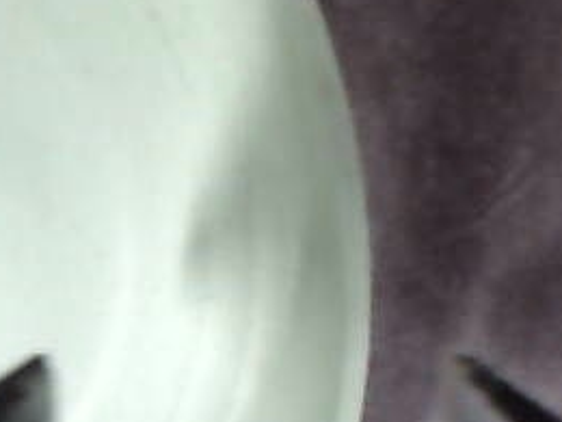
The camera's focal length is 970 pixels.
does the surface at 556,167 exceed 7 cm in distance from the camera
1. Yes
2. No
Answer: 1
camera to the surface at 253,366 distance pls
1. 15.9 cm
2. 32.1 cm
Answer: 1
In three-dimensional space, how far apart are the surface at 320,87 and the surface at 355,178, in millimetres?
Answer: 15 mm
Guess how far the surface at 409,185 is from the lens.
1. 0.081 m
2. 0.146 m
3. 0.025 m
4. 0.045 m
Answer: 2
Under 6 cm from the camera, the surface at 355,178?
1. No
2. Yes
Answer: 1
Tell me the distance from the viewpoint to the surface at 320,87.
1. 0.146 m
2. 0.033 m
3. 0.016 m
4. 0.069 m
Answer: 1
